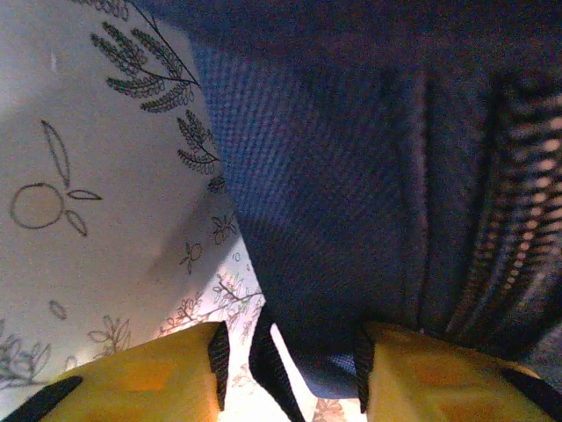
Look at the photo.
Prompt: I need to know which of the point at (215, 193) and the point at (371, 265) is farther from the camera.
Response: the point at (215, 193)

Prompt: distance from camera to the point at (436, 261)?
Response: approximately 0.069 m

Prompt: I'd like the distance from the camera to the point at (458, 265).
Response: approximately 0.067 m

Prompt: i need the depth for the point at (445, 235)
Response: approximately 0.065 m

